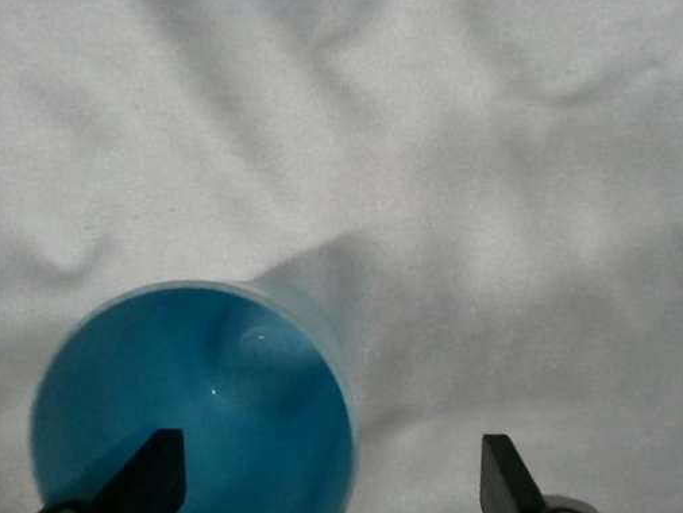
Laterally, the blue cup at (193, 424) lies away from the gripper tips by 5 centimetres left.
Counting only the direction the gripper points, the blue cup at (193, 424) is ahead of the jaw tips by 2 centimetres.
